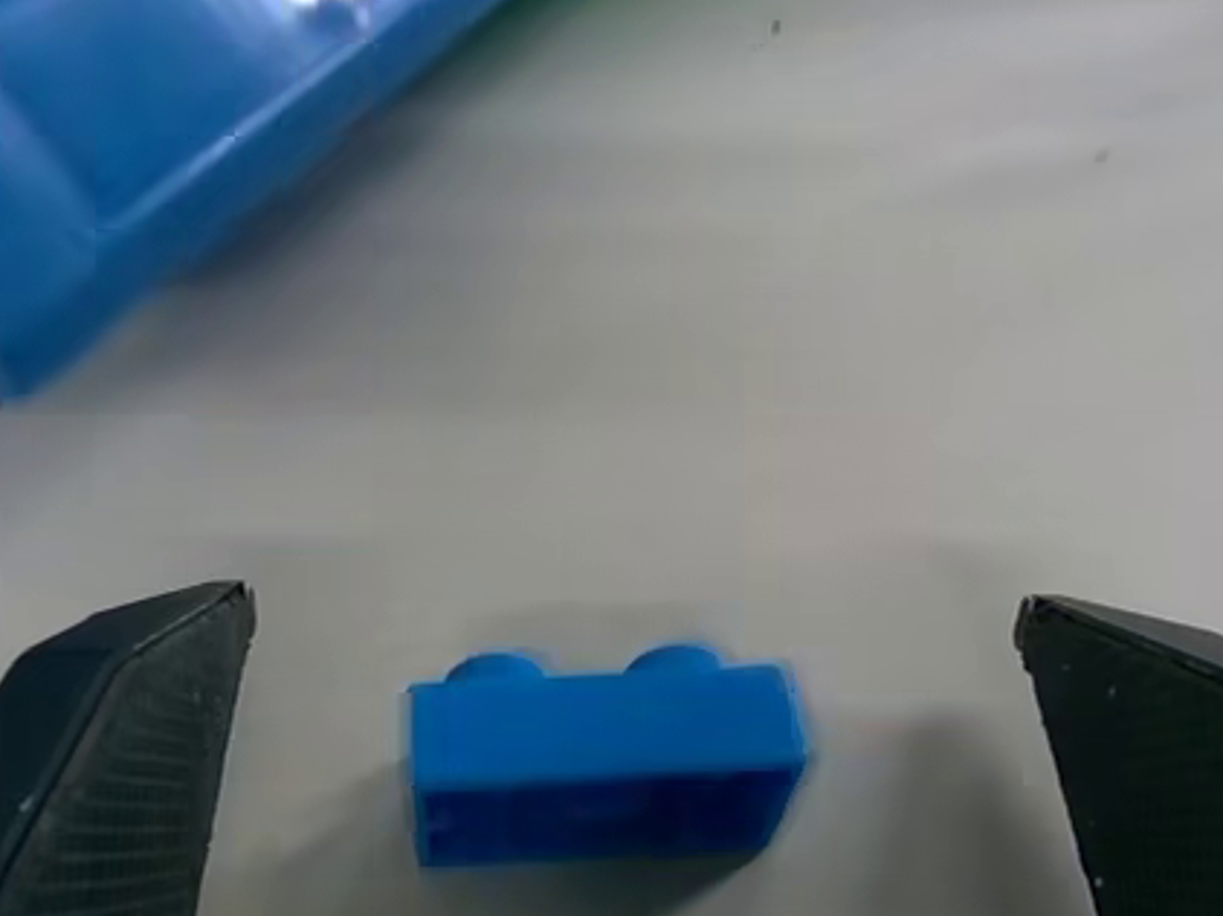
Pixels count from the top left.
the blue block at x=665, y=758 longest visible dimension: 3.1 cm
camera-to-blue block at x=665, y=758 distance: 9.1 cm
